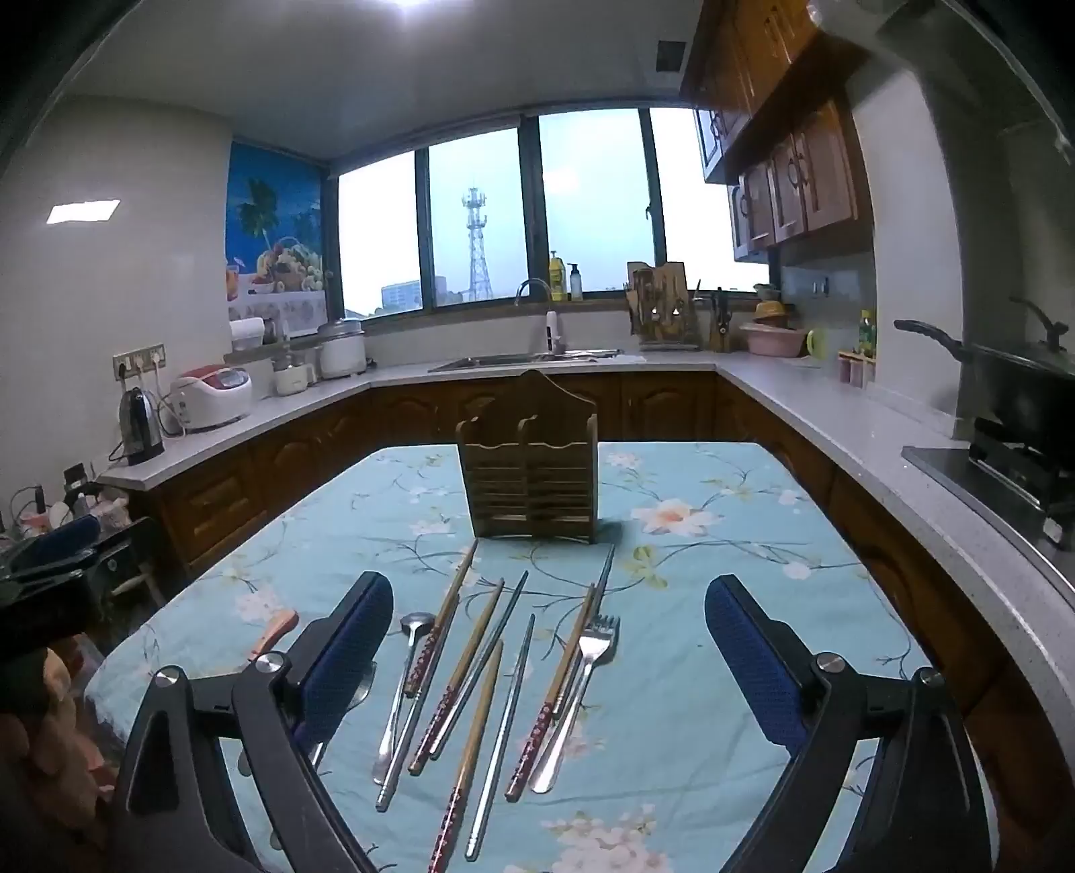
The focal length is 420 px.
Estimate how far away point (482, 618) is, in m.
0.343
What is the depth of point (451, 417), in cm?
164.2
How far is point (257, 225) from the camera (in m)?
1.507
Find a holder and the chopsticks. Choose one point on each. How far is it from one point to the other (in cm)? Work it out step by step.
Holder: at (529, 471), depth ≈ 43.6 cm
Chopsticks: at (471, 665), depth ≈ 29.0 cm
Gap in the image plane ≈ 15.3 cm
Depth gap = 43.6 - 29.0 = 14.6 cm
Total distance = √(gap in the image plane² + depth gap²) = √(15.3² + 14.6²) = 21.1 cm
